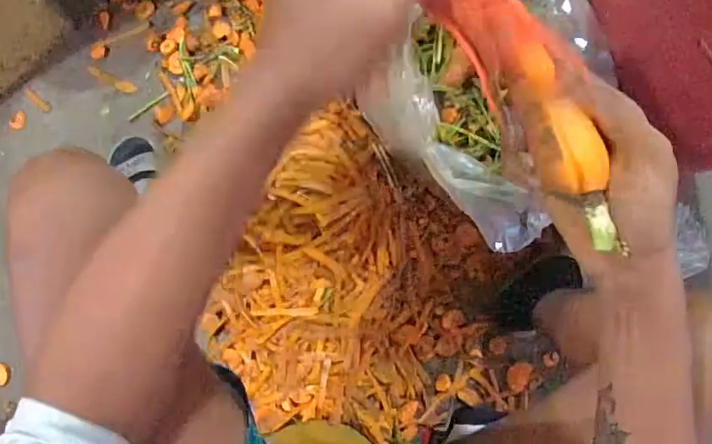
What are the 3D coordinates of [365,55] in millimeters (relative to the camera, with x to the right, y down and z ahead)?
(4, -78, 234)

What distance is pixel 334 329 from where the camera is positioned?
2.638ft

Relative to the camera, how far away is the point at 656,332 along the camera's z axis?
0.260 m

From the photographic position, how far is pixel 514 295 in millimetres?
847

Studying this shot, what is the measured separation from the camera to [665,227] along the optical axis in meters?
0.236

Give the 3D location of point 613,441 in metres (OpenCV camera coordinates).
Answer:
(0.171, 0.135, 0.289)

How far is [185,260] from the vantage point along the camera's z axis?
25.0 cm

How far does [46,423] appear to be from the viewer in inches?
8.73

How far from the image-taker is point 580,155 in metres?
0.236

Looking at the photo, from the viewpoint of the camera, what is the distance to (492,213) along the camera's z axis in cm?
56.4

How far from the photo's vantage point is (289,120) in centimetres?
25.4
